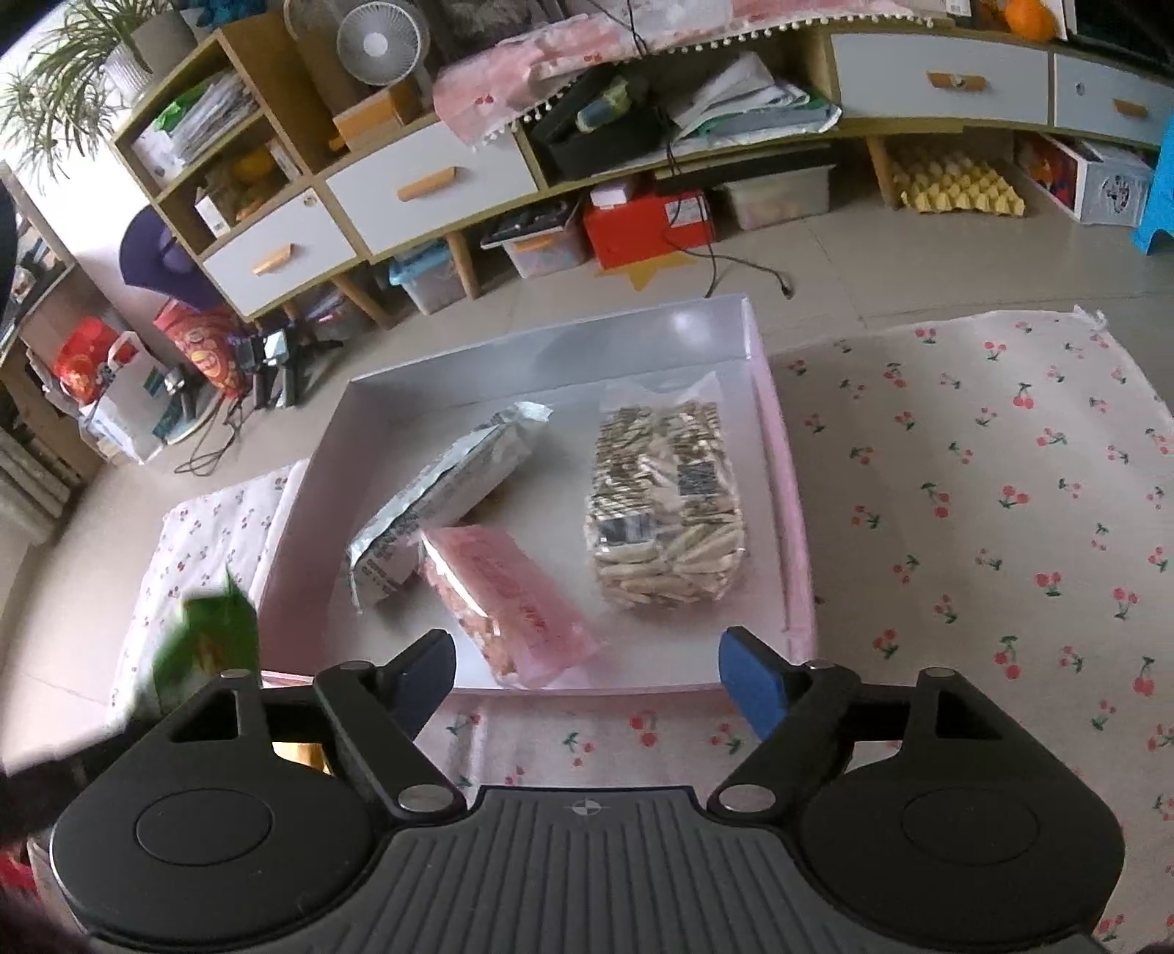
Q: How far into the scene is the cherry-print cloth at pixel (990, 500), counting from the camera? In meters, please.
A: 0.201 m
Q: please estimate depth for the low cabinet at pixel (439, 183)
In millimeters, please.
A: 820 mm
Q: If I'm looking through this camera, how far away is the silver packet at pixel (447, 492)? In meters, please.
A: 0.264 m
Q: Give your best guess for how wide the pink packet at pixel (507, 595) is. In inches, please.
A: 1.6 in
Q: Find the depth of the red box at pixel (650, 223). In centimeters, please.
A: 89.5 cm
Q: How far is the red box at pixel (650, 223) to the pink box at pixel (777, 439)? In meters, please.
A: 0.835 m
